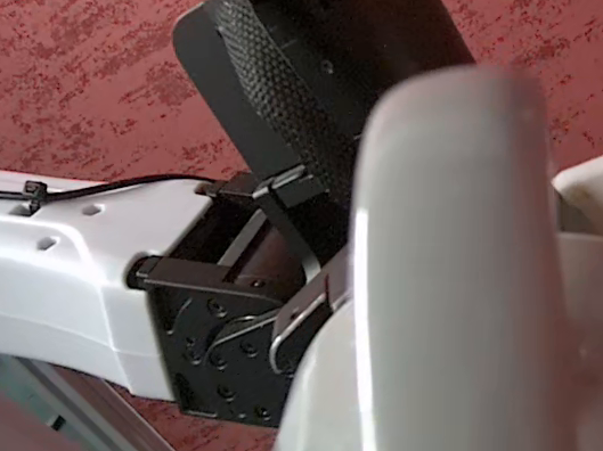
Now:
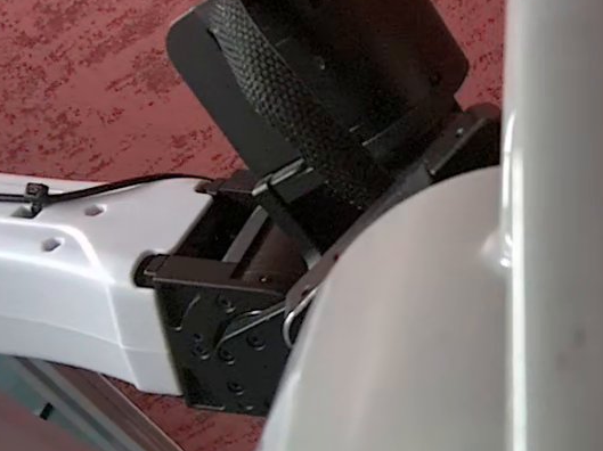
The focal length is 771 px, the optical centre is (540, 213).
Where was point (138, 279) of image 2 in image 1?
[130, 280]
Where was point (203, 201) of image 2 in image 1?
moved
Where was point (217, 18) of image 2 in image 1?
moved
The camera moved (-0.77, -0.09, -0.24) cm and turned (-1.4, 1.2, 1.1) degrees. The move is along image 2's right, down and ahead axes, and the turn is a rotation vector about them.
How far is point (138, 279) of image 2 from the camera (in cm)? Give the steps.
Match in image 1: (130, 280)
Lens distortion: small
Corrected for the turn = (130, 280) rotated by (1.4, -1.2, -1.1) degrees = (111, 270)
Shift in x = 111 − 138 = -27 px
Pixels from centre = 111 − 540 = -429 px
Depth = (focal length × move right − pixels from centre × move ahead) ÷ shift = (771 × (-0.77) − (-429) × (-0.24)) ÷ (-27) = (-593.67 − 102.96) ÷ (-27) = -696.63 ÷ (-27) = 25.8 cm
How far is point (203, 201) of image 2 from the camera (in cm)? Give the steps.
Match in image 1: it moved, so can't triangulate
Depth by eye ≈ 27.3 cm
